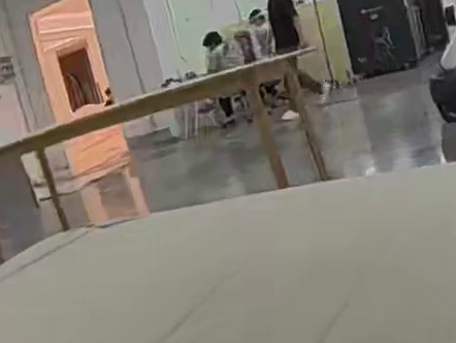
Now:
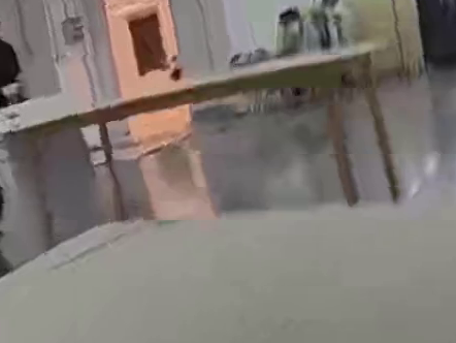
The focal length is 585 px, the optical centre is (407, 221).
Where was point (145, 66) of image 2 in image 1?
[78, 100]
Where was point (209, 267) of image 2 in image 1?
[153, 253]
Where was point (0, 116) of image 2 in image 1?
out of view
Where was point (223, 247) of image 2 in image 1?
[163, 238]
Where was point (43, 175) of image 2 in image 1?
out of view
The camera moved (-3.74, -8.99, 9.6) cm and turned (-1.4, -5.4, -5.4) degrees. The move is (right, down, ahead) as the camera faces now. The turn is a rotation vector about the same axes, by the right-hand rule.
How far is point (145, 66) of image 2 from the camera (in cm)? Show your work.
Match in image 1: (78, 100)
Lens distortion: too large to triangulate
Estimated depth ≈ 761.7 cm
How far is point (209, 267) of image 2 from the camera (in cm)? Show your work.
Match in image 1: (153, 253)
Lens distortion: too large to triangulate
Estimated depth ≈ 101.9 cm
